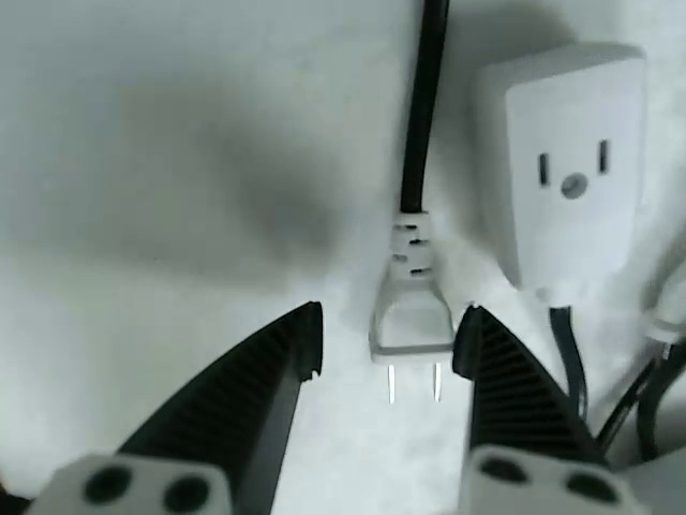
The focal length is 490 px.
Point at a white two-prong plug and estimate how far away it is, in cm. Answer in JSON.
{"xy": [413, 332], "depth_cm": 13.4}
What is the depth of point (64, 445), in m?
0.15
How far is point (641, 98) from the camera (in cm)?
10.0
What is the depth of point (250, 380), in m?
0.10
